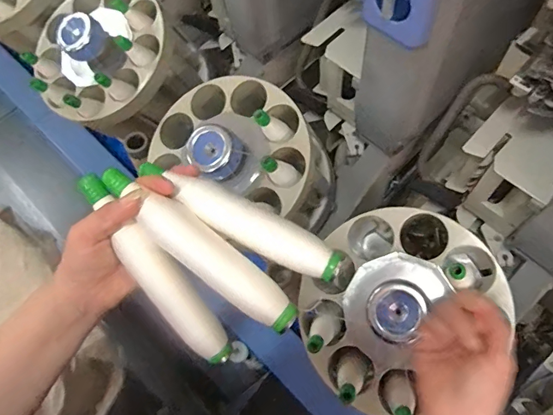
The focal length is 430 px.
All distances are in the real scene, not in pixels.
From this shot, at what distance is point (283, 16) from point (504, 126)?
1.364 feet

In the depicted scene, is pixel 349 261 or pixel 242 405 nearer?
pixel 349 261

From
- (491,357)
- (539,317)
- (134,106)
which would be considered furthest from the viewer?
(539,317)

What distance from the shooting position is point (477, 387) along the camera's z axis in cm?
33.3

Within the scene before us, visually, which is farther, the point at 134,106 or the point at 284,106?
the point at 134,106

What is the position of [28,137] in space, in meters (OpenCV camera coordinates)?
(-0.956, -0.270, 1.711)

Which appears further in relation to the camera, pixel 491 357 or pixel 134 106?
pixel 134 106

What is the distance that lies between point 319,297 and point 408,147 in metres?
0.341

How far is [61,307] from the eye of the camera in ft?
1.185

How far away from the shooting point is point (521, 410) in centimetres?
57.5

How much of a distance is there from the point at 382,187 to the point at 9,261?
0.608m

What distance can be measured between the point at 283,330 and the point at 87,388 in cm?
37.3

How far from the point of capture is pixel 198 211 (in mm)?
379

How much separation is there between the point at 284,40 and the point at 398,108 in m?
0.280

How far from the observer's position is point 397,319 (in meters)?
0.468

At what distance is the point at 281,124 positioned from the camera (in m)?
0.600

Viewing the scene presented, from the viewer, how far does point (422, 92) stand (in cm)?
60.4

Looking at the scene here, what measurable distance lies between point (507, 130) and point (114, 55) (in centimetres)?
60.6

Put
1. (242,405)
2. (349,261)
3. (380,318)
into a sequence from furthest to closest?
(242,405) > (349,261) > (380,318)

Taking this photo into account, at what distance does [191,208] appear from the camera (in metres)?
0.380

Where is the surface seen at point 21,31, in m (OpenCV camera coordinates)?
(-0.471, -0.326, 0.820)

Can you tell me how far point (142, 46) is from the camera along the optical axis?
2.266 feet

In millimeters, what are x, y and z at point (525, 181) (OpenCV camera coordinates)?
(348, -37, 576)
